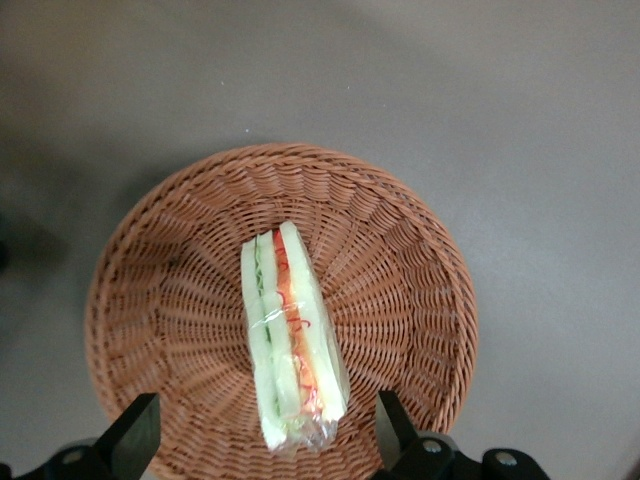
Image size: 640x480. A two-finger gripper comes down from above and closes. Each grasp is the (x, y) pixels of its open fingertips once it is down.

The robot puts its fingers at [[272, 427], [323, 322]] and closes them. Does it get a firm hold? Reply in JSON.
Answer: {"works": false, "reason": "slips"}

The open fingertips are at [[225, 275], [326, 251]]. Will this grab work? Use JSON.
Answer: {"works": false, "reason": "slips"}

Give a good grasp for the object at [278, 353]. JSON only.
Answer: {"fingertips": [[229, 383], [353, 327]]}

